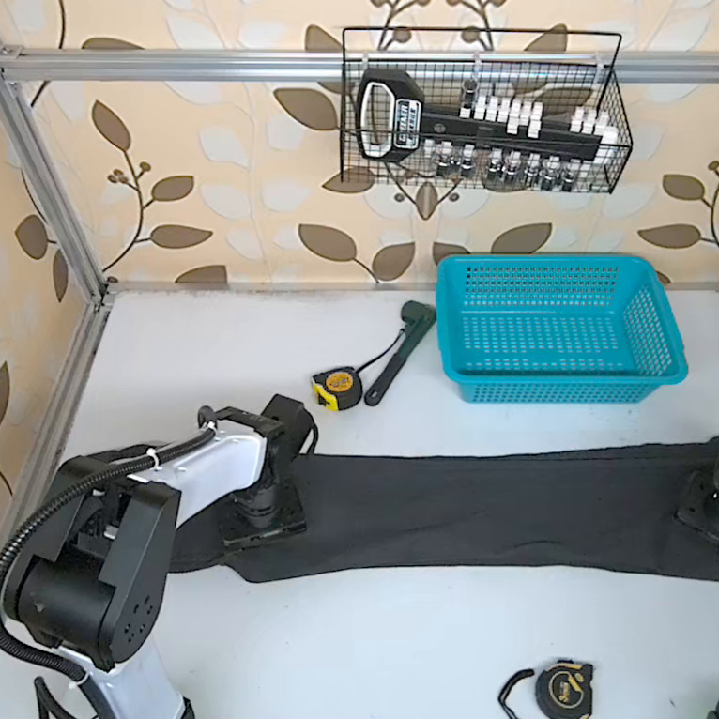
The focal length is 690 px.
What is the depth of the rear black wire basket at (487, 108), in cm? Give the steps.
Edge pixels: (487, 29), (487, 188)
Real size ~ 21.4 cm
Size in the image = 188 - 29 = 159 px
Depth = focal length * real size / size in the image = 690 * 21.4 / 159 = 92.9 cm
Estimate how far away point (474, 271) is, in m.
1.15
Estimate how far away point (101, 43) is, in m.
0.93
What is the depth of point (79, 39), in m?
0.93
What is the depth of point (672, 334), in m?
1.04
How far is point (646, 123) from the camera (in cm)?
101.8
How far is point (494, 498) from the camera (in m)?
0.94
